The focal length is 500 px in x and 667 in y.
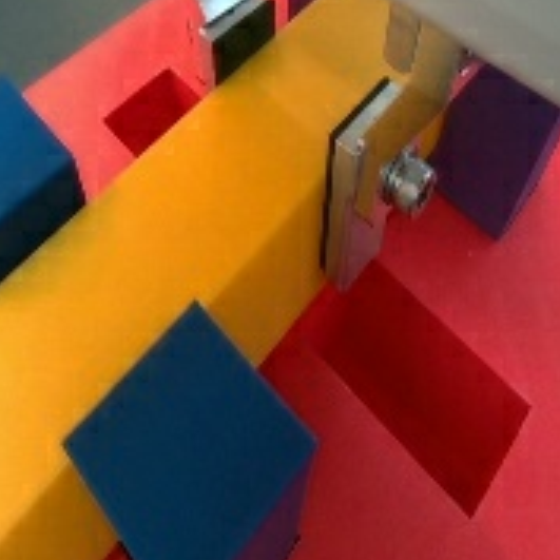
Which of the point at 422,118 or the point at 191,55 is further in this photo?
the point at 191,55

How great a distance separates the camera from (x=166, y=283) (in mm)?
100

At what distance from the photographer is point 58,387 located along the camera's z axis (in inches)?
3.51

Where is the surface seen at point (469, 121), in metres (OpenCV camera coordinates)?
(0.059, -0.037, 0.157)

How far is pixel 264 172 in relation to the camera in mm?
116

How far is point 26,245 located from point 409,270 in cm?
11.4

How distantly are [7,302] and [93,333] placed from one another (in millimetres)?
19

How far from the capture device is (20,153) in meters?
0.106

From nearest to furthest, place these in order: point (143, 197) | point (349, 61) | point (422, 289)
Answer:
point (143, 197)
point (349, 61)
point (422, 289)

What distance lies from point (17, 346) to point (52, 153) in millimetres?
33

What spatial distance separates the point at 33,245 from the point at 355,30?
95mm

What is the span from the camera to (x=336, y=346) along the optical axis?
202 millimetres

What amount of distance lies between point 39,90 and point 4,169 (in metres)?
0.107

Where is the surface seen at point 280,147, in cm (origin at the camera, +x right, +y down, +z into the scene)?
(0.0, -2.4, 12.0)

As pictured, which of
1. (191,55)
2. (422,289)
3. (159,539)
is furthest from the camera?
(191,55)

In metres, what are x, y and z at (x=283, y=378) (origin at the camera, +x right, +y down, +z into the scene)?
(0.001, 0.022, 0.146)

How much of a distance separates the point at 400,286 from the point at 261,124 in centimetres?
6.7

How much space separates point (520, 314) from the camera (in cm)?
15.8

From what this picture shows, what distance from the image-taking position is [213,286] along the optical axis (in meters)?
0.102

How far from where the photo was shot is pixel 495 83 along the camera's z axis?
0.476 ft

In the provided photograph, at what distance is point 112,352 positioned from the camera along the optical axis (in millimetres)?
93

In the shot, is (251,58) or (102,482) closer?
(102,482)

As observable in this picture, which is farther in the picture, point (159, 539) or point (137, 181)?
point (137, 181)
